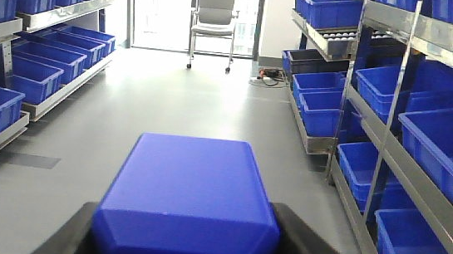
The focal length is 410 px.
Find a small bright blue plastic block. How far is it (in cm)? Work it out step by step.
Pixel: (187, 210)
Edge pixels: (93, 237), (278, 237)
Span in the image = 278 − 93 = 185 px
Actual span ≈ 4.7 cm
Depth = focal length × actual span / span in the image = 410 × 4.7 / 185 = 10.4 cm
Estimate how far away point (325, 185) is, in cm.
226.8
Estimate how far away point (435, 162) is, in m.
1.140
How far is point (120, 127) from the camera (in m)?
2.896
